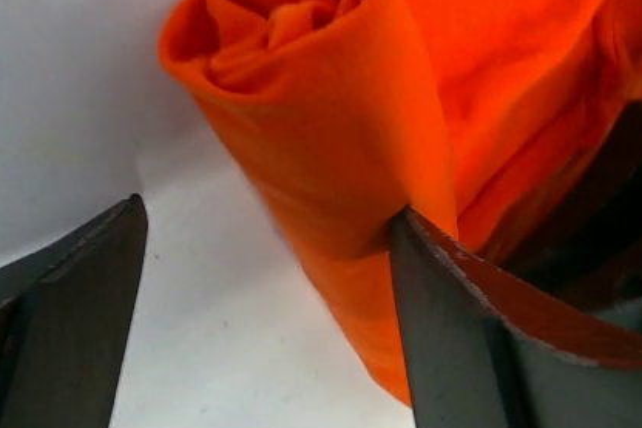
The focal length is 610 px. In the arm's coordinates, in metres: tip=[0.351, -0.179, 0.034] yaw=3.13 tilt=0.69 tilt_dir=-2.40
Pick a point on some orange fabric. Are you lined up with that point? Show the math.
Orange fabric: at (480, 22)
Where the gripper would land if lowered straight down: (259, 210)
Gap right in the image ≈ 0.085 m
Gap up in the image ≈ 0.036 m
Image right, in the arm's axes = (cos(yaw), sin(yaw)) = (cos(3.13), sin(3.13)) = (-1.000, 0.012)
Image up, in the arm's axes = (-sin(yaw), cos(yaw)) = (-0.012, -1.000)
Move = gap right × image right + gap up × image up = 0.085 × (-1.000, 0.012) + 0.036 × (-0.012, -1.000) = (-0.085, -0.035) m
Goal = tip + move = (0.351, -0.179) + (-0.085, -0.035) = (0.266, -0.214) m
Distance to move = √((-0.085)² + (-0.035)²) = 0.092 m
Lined up (within 0.02 m)? 0.092 ≥ 0.02, so no
